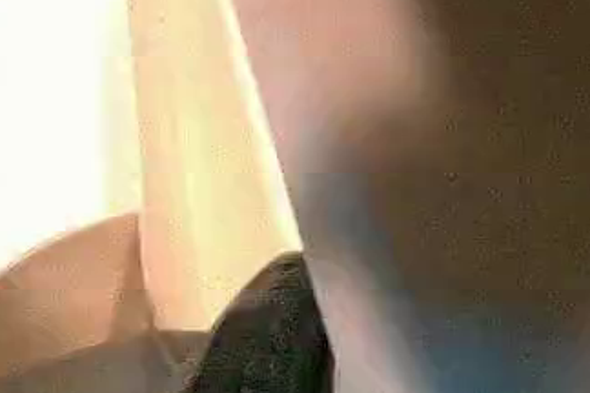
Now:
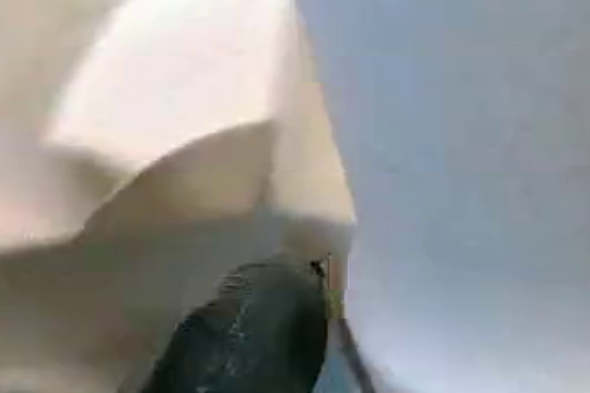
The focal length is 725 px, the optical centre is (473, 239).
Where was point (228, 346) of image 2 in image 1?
on the gripper
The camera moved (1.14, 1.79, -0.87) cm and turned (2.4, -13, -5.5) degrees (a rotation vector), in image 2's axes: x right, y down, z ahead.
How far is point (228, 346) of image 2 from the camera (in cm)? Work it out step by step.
Same point in image 1: it moves with the camera, so can't triangulate
Estimated depth: about 7.2 cm
